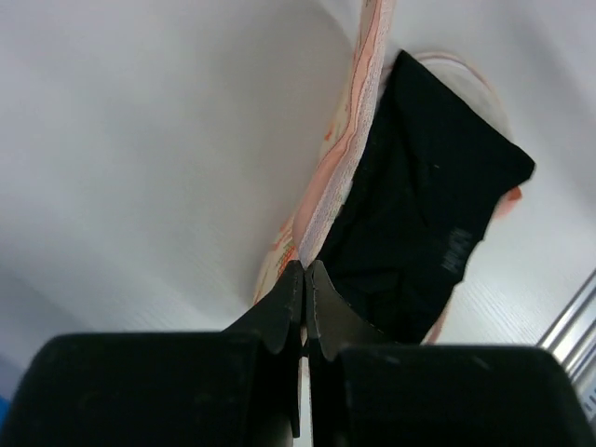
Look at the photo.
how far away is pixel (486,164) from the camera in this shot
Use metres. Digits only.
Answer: 0.325
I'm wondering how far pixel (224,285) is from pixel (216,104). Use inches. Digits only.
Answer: 6.1
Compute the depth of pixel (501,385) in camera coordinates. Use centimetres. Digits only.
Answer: 3.1
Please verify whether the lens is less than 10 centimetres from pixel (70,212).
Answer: no
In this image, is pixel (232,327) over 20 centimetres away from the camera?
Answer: no
